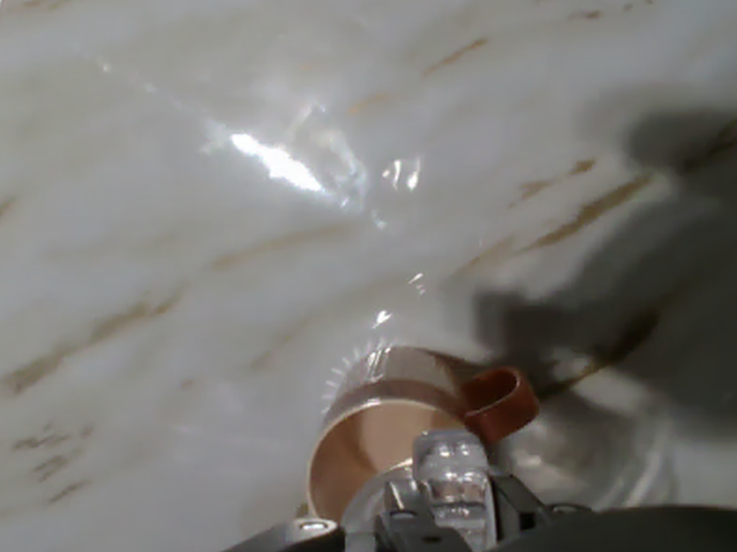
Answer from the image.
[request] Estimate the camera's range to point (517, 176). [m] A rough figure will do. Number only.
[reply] 0.46
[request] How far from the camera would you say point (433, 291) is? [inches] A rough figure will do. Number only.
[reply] 18
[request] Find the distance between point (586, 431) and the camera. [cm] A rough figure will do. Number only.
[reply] 48
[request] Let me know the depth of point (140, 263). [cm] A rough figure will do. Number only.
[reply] 48
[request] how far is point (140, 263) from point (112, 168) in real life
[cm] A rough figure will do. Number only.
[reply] 6
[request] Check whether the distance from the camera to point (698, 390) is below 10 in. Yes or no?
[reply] No
